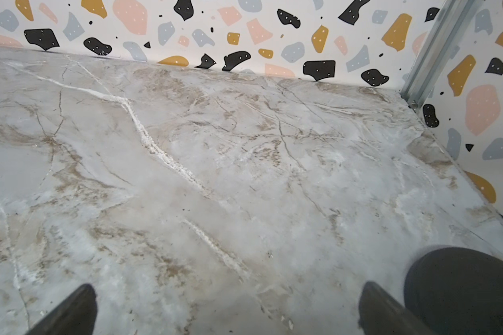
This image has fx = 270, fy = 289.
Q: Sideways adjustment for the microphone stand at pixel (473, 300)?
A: Around 16.7cm to the right.
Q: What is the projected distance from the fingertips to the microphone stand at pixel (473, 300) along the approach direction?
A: Roughly 5.9cm ahead of the tips.
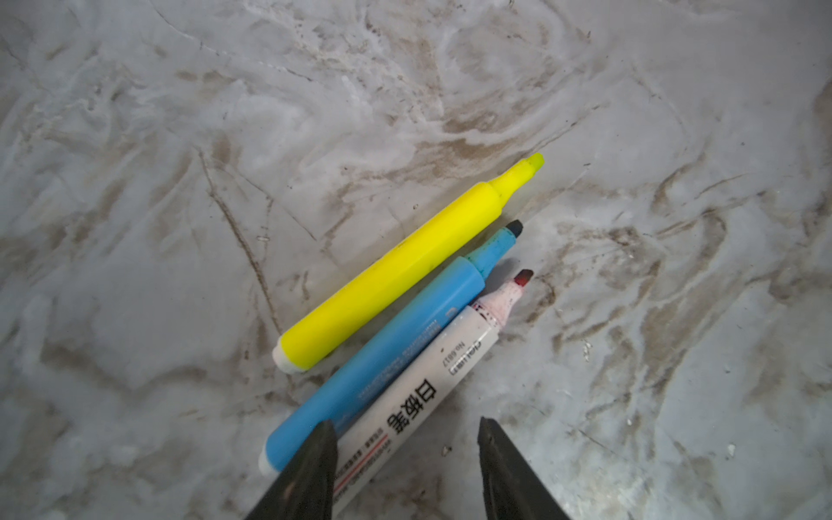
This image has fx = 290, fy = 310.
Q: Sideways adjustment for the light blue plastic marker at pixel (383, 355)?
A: Around 1.0cm to the left.
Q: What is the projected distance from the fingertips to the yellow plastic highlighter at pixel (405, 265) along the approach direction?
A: Roughly 3.4cm ahead of the tips.
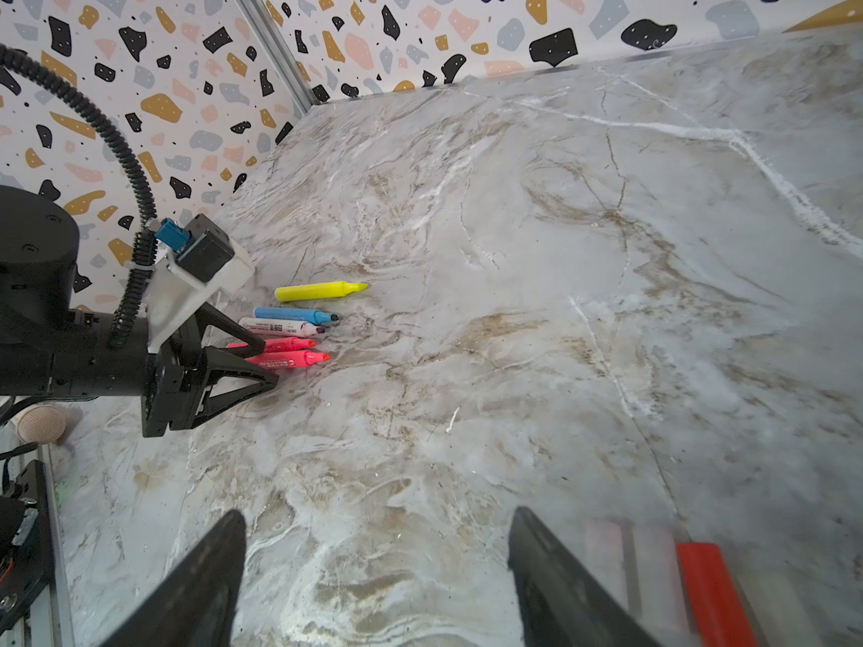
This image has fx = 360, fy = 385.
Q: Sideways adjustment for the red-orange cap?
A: Around 13.5cm to the right.
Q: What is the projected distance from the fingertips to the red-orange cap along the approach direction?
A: Roughly 2.4cm ahead of the tips.
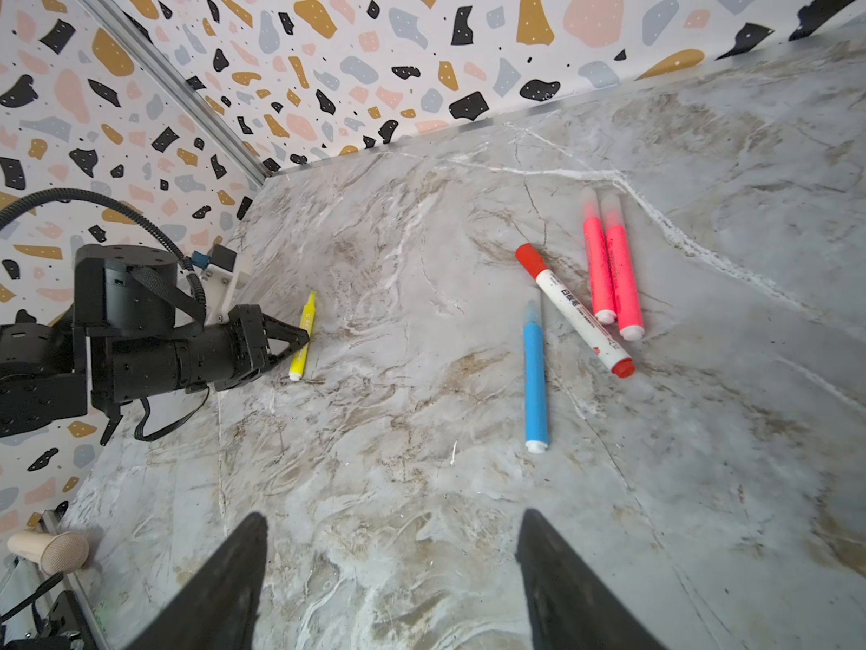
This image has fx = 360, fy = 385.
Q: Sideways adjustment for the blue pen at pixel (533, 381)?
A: Around 10.8cm to the right.
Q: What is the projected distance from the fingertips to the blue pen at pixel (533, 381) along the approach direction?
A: Roughly 17.5cm ahead of the tips.
